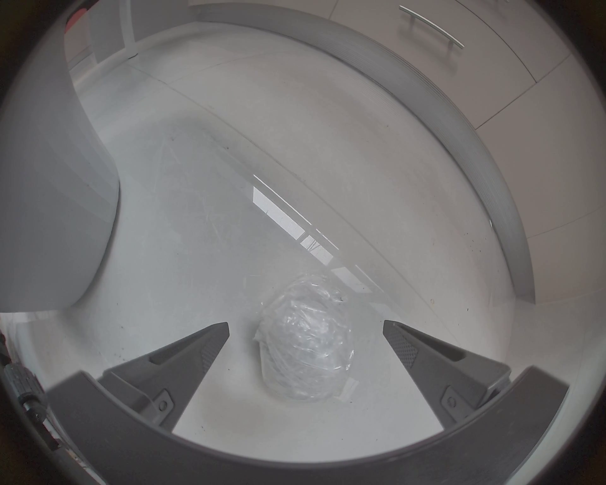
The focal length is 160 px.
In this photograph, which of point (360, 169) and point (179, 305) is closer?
point (179, 305)

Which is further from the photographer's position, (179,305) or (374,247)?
(374,247)

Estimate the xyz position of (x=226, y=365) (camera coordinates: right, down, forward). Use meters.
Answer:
(-0.060, 0.096, 0.103)

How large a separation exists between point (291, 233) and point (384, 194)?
0.137 meters

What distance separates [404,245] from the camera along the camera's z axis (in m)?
0.184

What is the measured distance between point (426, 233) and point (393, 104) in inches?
13.91

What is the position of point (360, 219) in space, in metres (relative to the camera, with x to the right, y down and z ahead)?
(0.064, -0.026, 0.173)

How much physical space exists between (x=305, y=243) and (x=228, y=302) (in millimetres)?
83

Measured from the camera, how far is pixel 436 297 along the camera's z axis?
0.184m

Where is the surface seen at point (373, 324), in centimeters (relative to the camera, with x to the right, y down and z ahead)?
(7.2, 8.3, 14.7)

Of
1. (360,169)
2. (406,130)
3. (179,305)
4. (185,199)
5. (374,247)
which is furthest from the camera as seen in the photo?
(406,130)

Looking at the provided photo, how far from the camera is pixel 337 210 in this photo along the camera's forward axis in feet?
0.546

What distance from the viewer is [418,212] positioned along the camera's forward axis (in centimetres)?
21.0

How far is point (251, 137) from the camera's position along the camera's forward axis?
0.521 ft

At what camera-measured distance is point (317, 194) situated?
0.163 m

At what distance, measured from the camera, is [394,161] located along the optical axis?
223mm

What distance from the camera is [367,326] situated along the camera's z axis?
0.477 feet

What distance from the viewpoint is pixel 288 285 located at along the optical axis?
5.25 inches

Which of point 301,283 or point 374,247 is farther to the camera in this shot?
point 374,247

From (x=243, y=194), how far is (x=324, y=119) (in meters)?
0.170

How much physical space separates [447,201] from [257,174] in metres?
0.347

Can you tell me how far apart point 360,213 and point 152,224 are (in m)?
0.206

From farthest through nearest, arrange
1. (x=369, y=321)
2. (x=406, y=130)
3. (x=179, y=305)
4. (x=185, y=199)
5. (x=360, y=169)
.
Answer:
1. (x=406, y=130)
2. (x=360, y=169)
3. (x=369, y=321)
4. (x=185, y=199)
5. (x=179, y=305)
